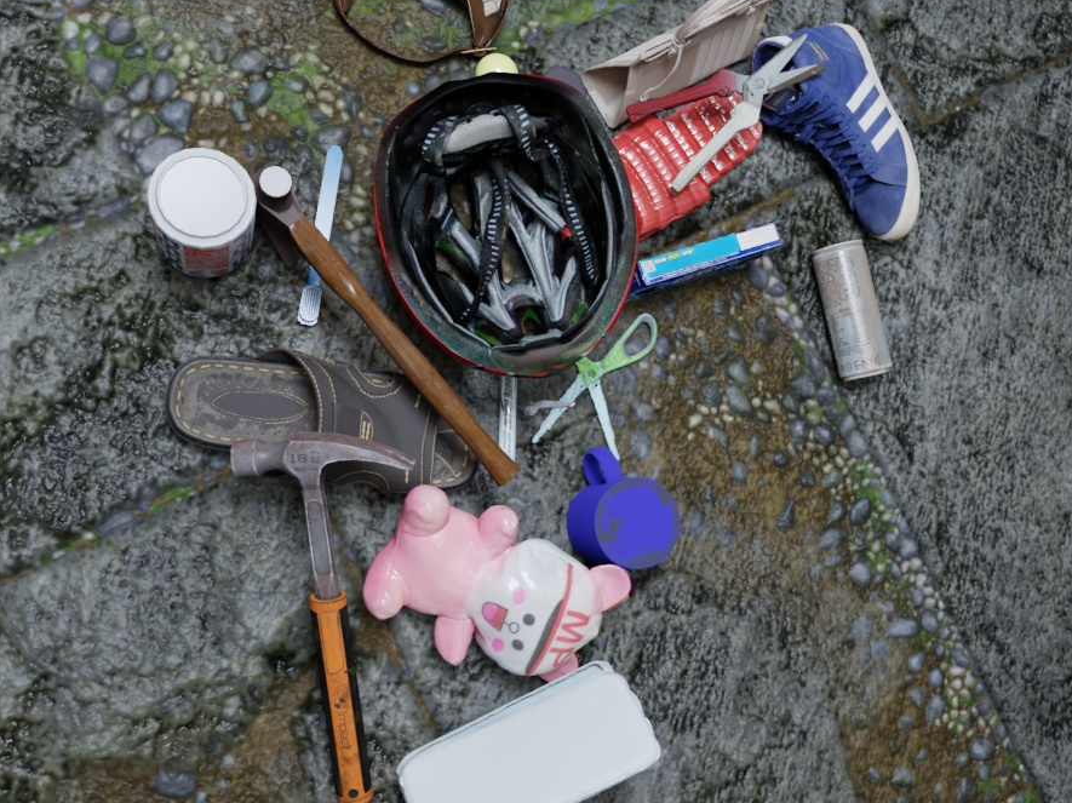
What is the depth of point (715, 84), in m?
1.036
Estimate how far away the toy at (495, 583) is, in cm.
95.5
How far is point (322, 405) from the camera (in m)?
0.898
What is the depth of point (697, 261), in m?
1.044
